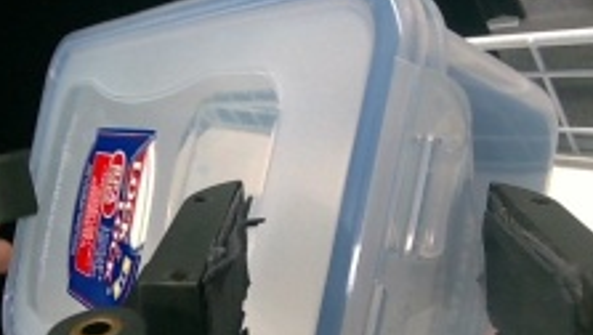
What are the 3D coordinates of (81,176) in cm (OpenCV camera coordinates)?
(-9.1, 0.4, 24.9)

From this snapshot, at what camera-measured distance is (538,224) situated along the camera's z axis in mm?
81

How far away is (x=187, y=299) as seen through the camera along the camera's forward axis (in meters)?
0.069

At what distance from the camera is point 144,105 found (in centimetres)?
20.3

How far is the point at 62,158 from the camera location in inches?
10.76

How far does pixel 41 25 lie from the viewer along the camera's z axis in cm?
113.2

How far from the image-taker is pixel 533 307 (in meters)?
0.078

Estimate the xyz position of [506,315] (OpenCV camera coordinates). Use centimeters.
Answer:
(3.2, 2.3, 8.6)

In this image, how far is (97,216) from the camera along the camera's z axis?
0.232 meters

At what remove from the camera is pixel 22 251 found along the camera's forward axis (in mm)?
298

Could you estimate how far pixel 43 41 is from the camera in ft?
3.751
